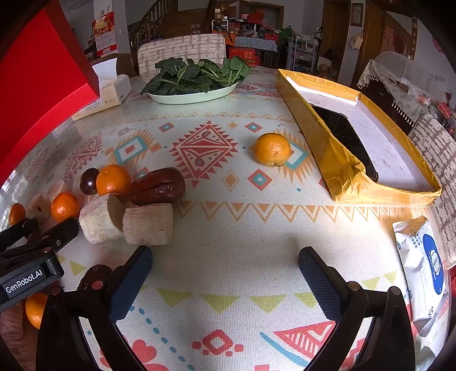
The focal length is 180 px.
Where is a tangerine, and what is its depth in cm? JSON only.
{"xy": [273, 149], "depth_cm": 14.2}
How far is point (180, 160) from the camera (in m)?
0.17
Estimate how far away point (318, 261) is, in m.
0.08
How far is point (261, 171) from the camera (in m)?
0.16
